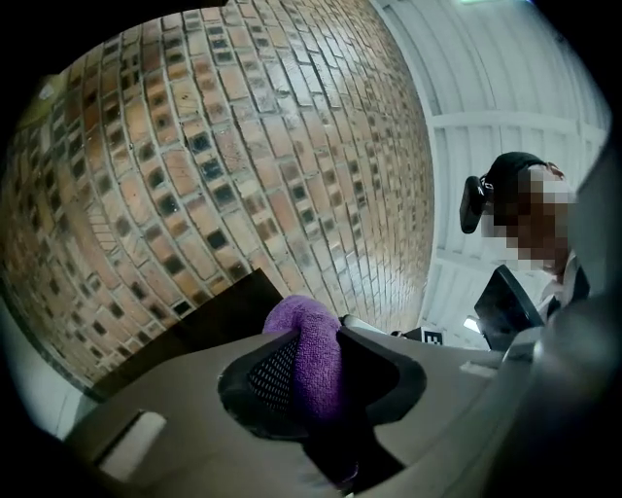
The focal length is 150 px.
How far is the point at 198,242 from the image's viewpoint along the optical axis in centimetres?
28.8

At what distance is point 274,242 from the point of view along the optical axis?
0.394 m

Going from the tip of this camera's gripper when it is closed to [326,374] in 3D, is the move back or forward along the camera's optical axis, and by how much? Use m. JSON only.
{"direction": "back", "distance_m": 0.035}

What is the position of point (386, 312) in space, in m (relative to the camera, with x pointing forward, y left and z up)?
(0.986, -0.529, -0.471)

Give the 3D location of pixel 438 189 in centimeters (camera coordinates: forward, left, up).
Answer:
(105.6, -113.4, 56.1)

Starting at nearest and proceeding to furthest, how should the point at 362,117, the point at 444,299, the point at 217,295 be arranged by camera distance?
the point at 217,295
the point at 362,117
the point at 444,299

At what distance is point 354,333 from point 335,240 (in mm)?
438

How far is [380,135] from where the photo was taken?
0.513 metres

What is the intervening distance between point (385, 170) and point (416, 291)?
1315 mm

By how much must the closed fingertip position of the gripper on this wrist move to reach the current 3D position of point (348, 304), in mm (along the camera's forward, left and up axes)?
(557, -149, -210)

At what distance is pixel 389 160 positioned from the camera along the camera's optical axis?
582mm

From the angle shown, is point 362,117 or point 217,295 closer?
point 217,295

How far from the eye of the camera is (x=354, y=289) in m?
0.658

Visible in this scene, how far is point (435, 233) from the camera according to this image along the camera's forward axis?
1265mm

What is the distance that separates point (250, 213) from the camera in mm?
339

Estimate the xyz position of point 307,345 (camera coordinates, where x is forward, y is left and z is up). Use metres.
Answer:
(0.088, 0.005, -0.064)

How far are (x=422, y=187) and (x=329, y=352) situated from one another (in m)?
1.181

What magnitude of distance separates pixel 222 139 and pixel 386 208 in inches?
26.66

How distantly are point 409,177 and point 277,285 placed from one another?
0.899m

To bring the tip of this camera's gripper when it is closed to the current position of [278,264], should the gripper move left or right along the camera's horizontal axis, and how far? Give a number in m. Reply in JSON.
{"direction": "left", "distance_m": 0.116}

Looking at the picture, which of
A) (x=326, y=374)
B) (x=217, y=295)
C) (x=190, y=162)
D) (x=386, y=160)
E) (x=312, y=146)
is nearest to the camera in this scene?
(x=326, y=374)

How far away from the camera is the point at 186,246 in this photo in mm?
272

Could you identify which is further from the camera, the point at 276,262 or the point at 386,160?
the point at 386,160

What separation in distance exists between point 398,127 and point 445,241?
1659 mm

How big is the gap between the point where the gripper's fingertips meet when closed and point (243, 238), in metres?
0.312

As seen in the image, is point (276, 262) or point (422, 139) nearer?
point (276, 262)

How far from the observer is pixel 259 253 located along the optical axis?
0.379 m
